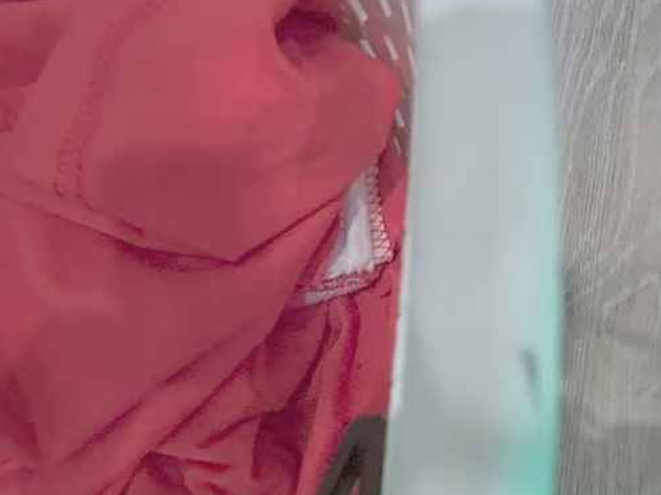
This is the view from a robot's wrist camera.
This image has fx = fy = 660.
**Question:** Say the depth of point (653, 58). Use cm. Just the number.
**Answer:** 32.7

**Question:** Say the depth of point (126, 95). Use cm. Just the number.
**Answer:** 12.1

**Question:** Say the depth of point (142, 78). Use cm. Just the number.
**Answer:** 12.2

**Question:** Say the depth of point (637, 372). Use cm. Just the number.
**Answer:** 29.7

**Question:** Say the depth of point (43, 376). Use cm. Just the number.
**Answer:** 14.5

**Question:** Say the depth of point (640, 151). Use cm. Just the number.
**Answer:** 31.8

